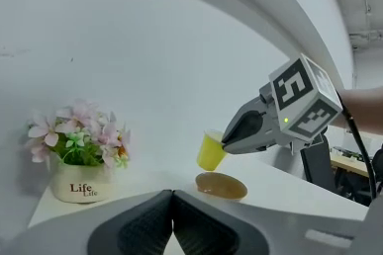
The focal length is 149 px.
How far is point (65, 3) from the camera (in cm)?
26.5
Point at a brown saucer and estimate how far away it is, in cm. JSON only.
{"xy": [221, 186], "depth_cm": 31.5}
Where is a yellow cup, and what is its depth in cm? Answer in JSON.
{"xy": [211, 151], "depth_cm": 28.7}
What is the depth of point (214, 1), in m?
0.431
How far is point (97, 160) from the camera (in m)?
0.230
